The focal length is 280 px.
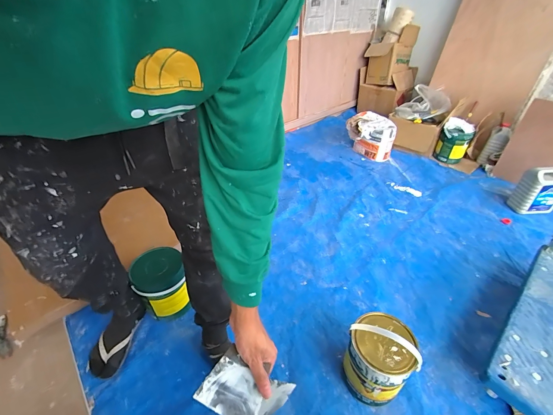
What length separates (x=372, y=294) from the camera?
104.3 centimetres

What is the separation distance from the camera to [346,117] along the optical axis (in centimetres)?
250.0

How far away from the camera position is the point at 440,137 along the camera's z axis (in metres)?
1.70

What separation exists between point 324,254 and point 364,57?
1.85 meters

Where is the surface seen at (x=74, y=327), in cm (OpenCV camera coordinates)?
(-71.0, 42.0, 97.9)

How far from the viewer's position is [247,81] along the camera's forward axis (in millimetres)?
265

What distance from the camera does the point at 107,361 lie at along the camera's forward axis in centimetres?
84.3

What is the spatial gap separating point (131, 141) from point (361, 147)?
1.61 metres

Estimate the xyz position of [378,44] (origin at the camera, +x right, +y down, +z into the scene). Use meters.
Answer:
(0.786, -1.255, 2.145)

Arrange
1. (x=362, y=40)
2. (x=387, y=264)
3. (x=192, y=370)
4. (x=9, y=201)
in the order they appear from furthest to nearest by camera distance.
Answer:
(x=362, y=40) > (x=387, y=264) > (x=192, y=370) > (x=9, y=201)

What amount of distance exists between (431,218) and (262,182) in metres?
1.30

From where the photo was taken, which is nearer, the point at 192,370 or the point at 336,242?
the point at 192,370

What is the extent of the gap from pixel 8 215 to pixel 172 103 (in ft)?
1.50

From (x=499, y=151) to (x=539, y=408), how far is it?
146.7cm

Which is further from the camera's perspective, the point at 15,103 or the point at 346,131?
the point at 346,131

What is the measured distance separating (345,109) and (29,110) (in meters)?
2.49

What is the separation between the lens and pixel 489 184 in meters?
1.71

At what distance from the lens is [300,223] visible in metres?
1.36

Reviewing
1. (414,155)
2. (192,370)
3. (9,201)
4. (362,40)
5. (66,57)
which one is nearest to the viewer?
(66,57)

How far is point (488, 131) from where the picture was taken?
169.2 cm

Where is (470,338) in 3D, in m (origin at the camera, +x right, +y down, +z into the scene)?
(0.664, 0.449, 0.952)

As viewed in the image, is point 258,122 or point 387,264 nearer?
point 258,122

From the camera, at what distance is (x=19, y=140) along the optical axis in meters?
0.46
